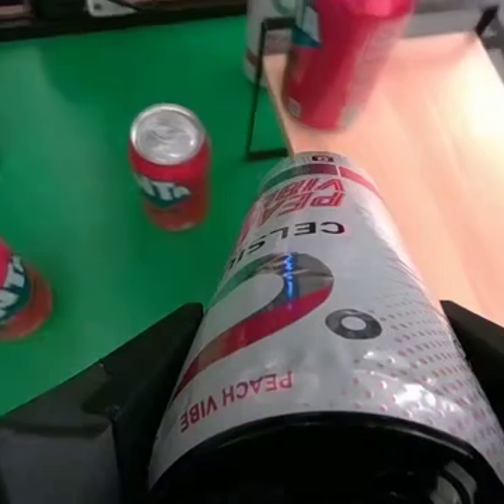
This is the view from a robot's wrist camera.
How far away does the tall white canned beverage at 329,410 sit from the point where this was shot?
Answer: Along the camera's viewing axis, the tall white canned beverage at 329,410 is 5.6 cm out.
What's the minimum gripper opening that fits around the red can at 167,135?
Answer: The true width of the red can at 167,135 is 5.7 cm.
